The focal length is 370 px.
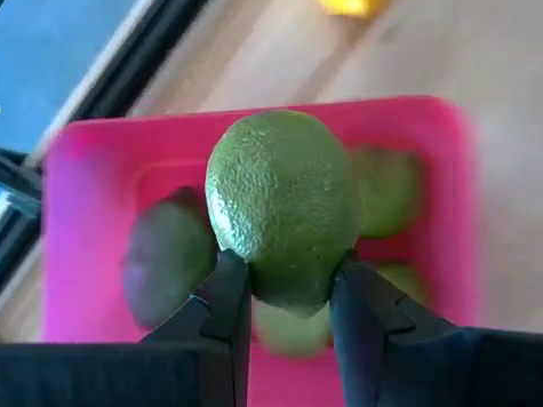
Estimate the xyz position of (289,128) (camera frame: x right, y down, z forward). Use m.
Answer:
(0.005, -0.020, 0.099)

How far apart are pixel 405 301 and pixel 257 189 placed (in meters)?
0.043

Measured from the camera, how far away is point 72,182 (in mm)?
187

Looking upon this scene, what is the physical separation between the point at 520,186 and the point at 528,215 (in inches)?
0.60

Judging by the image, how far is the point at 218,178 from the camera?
0.332 ft

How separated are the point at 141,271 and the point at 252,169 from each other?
11.3 cm

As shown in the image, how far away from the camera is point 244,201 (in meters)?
0.095

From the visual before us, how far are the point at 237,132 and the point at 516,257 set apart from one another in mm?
172

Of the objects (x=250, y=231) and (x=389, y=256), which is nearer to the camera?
(x=250, y=231)

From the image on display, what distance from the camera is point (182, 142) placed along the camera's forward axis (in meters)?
0.198

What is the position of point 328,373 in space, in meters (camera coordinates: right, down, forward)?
(0.026, 0.077, 0.169)

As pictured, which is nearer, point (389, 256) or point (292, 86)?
point (389, 256)

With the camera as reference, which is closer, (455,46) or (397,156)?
(397,156)

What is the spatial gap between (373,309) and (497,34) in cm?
20.4

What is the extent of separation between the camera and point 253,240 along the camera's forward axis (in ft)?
0.308

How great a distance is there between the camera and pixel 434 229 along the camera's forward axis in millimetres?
175

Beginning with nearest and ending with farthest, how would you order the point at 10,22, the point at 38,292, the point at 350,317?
the point at 350,317 → the point at 38,292 → the point at 10,22

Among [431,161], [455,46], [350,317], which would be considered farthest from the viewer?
[455,46]

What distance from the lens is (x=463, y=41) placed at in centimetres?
20.9

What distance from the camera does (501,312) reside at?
0.641 ft

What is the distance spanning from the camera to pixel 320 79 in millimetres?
221

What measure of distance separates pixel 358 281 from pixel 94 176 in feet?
0.542

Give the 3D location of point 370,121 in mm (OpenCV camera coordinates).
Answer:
(43, -35, 163)
